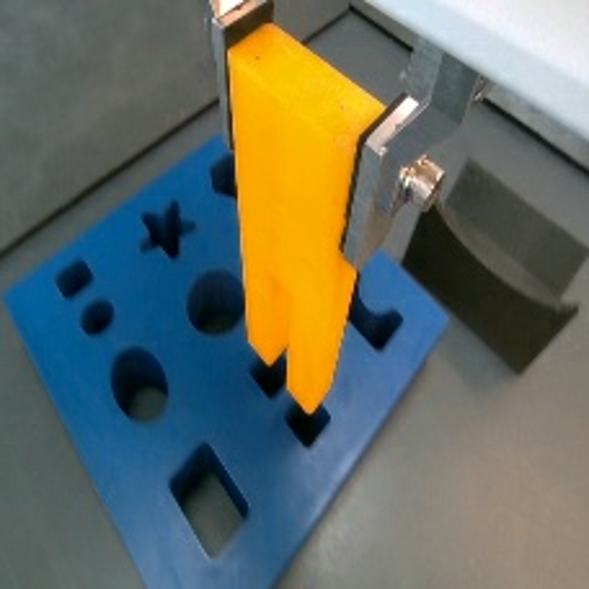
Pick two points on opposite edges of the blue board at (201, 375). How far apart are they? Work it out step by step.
True size ≈ 23.4 cm
Edges: (44, 265), (344, 475)
Size in pixels = sqrt((344 - 44)^2 + (475 - 265)^2) = 366 px
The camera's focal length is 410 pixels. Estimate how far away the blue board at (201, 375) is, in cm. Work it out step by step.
Depth = focal length * true size / size in pixels = 410 * 23.4 / 366 = 26.2 cm
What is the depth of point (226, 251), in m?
0.31
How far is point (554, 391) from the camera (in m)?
0.32
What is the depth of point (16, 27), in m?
0.34
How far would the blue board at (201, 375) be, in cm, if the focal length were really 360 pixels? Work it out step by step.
Depth = focal length * true size / size in pixels = 360 * 23.4 / 366 = 23.0 cm
